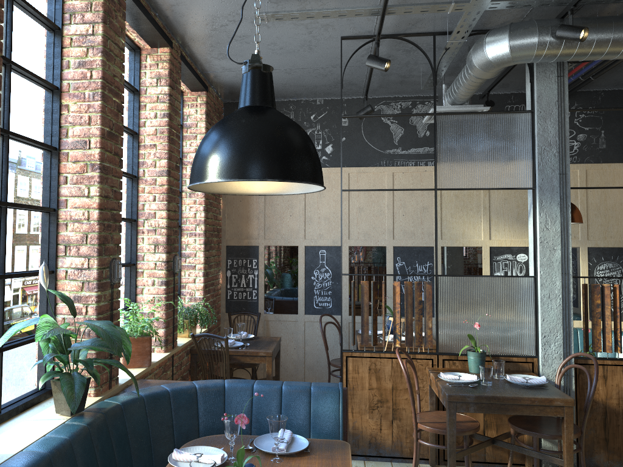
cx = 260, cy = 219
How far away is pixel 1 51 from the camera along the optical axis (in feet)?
6.82

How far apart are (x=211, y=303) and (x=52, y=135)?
302 centimetres

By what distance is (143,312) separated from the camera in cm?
415

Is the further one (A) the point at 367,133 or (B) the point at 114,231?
(A) the point at 367,133

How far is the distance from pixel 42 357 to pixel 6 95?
1.39 m

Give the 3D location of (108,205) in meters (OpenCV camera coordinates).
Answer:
(-0.87, -0.08, 3.07)

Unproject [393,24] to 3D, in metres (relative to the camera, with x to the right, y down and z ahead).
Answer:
(1.00, -1.48, 4.06)

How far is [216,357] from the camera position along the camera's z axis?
4466 millimetres

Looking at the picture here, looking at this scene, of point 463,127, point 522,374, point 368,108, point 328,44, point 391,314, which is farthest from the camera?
point 391,314

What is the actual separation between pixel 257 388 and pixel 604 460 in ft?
8.92

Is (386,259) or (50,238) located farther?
(386,259)

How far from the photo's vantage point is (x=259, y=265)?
606 cm

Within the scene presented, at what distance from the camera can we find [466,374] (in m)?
3.78

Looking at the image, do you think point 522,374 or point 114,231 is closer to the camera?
point 114,231

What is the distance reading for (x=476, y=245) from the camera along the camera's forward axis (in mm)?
5759

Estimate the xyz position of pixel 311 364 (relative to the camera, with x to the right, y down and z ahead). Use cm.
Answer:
(56, 161, 594)

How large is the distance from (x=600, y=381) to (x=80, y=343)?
366cm

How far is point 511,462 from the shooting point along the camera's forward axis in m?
3.74

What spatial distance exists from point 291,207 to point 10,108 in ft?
12.6

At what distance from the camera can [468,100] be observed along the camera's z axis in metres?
4.93

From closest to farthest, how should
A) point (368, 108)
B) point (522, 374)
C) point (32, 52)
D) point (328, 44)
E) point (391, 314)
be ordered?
point (32, 52) → point (522, 374) → point (328, 44) → point (368, 108) → point (391, 314)

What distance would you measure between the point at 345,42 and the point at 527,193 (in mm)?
2769

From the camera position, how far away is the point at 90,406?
2.77 meters
